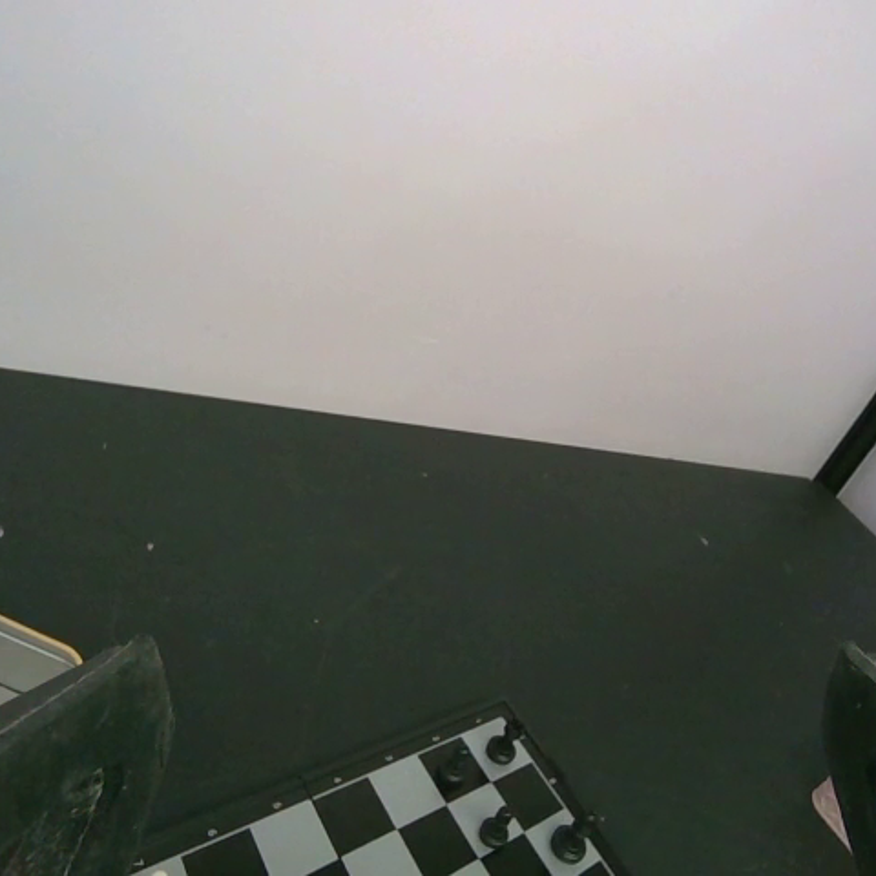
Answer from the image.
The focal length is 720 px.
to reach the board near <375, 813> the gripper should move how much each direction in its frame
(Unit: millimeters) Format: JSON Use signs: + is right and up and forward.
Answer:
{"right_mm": -63, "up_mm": -253, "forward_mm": 172}
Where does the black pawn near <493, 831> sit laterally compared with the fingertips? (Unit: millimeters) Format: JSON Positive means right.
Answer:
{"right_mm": -3}
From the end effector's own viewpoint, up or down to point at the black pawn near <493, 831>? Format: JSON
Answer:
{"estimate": "down"}
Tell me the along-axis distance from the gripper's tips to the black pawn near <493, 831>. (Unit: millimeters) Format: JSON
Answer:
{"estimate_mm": 174}
